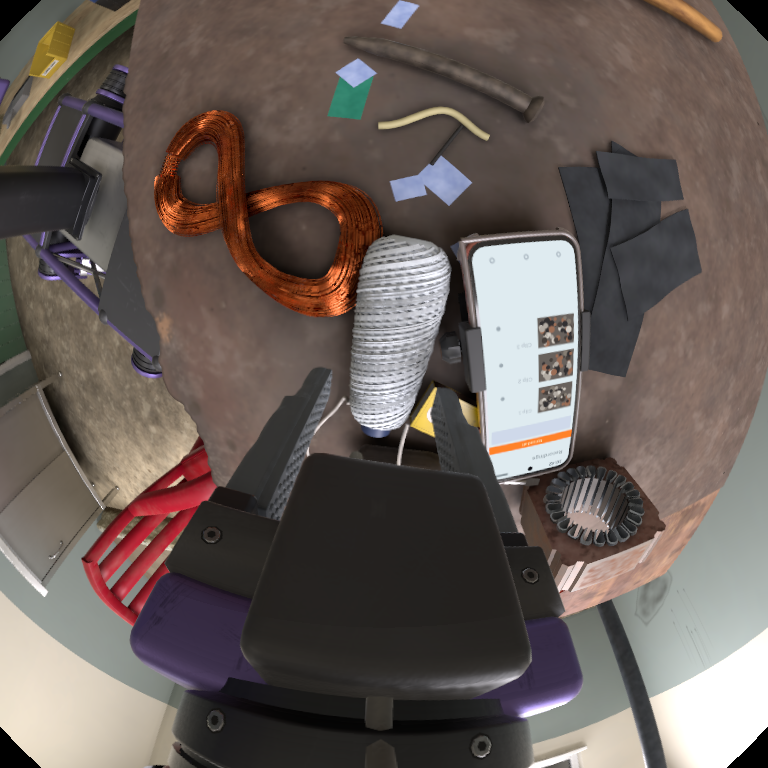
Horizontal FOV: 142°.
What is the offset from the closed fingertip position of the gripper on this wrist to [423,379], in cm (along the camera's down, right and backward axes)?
(-0.7, 2.8, -4.8)

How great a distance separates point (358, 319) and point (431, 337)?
0.04m

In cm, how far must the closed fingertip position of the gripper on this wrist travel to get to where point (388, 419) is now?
2.5

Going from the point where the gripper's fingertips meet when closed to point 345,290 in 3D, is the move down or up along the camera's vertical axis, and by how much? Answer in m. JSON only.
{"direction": "up", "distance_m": 0.060}

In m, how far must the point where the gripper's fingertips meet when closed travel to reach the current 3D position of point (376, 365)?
0.01

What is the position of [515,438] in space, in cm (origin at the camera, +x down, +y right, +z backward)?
(3.6, 8.8, -19.2)

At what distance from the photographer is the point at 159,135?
13.9cm

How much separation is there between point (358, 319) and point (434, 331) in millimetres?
42

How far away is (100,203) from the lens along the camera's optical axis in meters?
0.31

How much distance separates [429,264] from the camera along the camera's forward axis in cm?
14.3

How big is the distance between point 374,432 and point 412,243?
0.12 meters

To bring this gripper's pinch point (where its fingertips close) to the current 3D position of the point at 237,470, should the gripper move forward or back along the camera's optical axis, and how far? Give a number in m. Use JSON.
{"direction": "back", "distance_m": 0.086}

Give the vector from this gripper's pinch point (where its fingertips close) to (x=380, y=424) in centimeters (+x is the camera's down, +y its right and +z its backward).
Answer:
(2.0, -0.1, -1.9)

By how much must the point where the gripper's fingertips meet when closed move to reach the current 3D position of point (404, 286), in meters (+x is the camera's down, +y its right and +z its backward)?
(-0.051, 0.011, 0.025)

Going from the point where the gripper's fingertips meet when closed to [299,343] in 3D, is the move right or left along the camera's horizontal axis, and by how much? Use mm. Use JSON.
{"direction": "left", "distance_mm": 58}

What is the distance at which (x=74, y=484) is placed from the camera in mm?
1036

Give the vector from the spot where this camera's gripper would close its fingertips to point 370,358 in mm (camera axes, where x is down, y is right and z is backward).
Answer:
(-18, -7, 1)

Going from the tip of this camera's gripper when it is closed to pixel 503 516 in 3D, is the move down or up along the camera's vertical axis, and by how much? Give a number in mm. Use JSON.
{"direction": "down", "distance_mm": 36}

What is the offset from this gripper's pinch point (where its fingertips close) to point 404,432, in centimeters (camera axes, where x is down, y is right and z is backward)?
(2.8, 1.4, -3.4)

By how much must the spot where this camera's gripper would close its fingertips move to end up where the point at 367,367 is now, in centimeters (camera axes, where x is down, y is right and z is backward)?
(-1.3, -0.8, -0.2)
